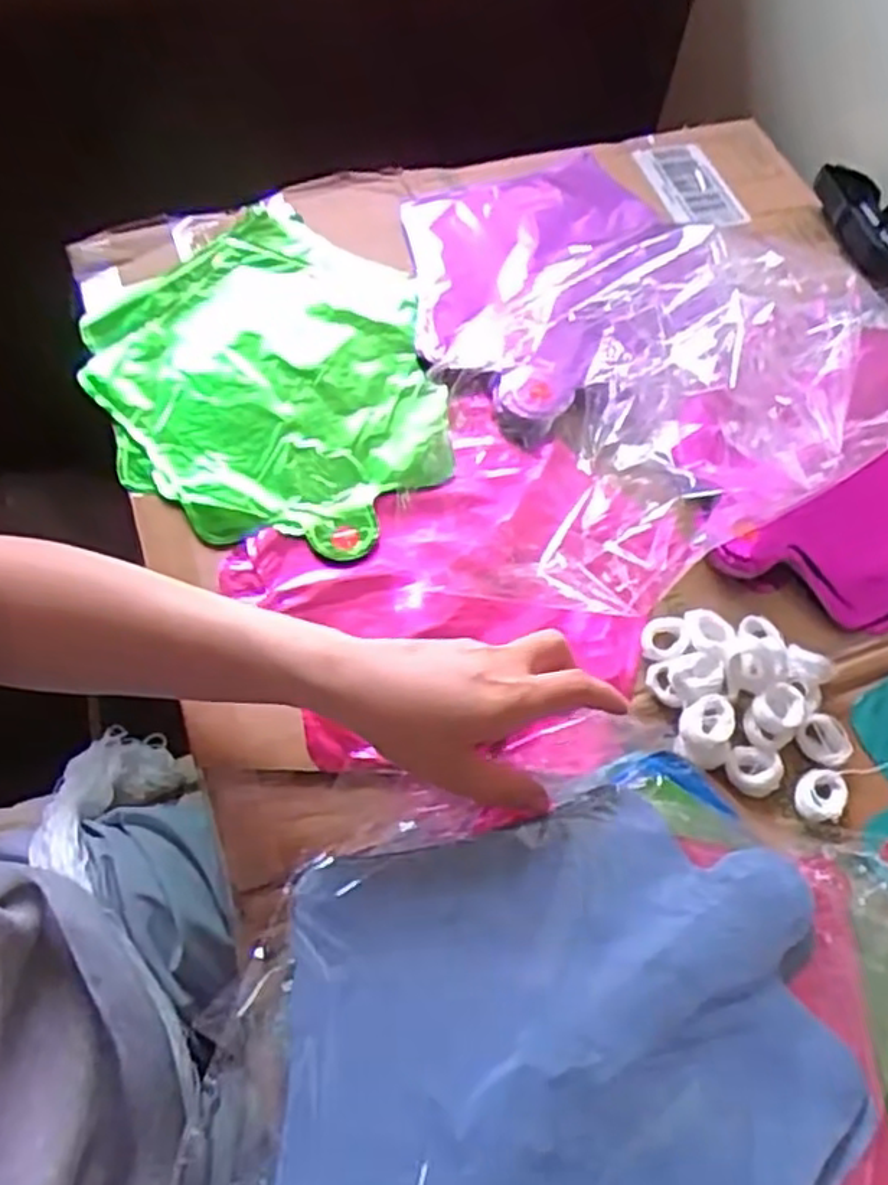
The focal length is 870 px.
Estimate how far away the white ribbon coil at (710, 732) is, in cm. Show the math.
Edge pixels: (708, 694), (708, 771)
Physical span ~ 4.0 cm
Apparent span = 771 - 694 = 77 px
Distance = focal length * physical span / apparent span = 870 * 4.0 / 77 = 45.2 cm
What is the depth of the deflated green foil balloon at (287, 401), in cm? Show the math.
Edge pixels: (82, 387), (445, 390)
Physical span ~ 23.6 cm
Apparent span = sqrt((445 - 82)**2 + (390 - 387)**2) = 363 px
Distance = focal length * physical span / apparent span = 870 * 23.6 / 363 = 56.6 cm
